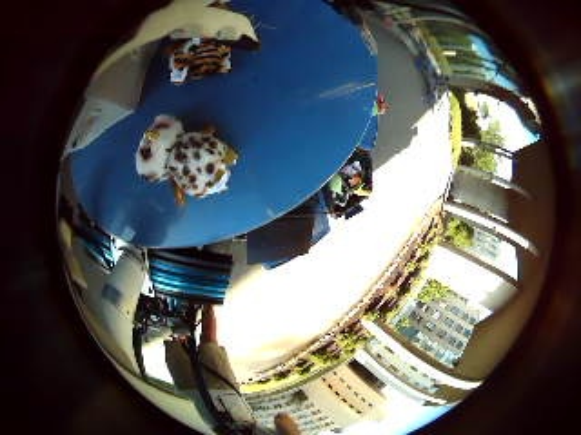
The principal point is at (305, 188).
> I'm wondering how far point (296,180) is from point (405,203). In feet, please.
11.1 feet
> From this vantage point, how far off is point (262,252)? In feet, please.
2.0 feet
> Which one's further back, point (273,303) or point (394,125)?
Point (394,125)
